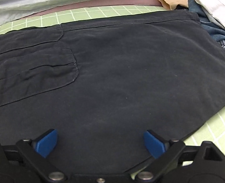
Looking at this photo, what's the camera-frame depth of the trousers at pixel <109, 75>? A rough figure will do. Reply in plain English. The trousers at pixel <109, 75> appear at a camera distance of 20 centimeters.
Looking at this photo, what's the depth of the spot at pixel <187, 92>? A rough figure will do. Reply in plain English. The camera's distance to the spot at pixel <187, 92> comes out to 20 centimeters.
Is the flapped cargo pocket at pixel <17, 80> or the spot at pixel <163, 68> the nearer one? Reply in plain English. Comparing how far the flapped cargo pocket at pixel <17, 80> and the spot at pixel <163, 68> are from the camera, the nearer is the flapped cargo pocket at pixel <17, 80>.
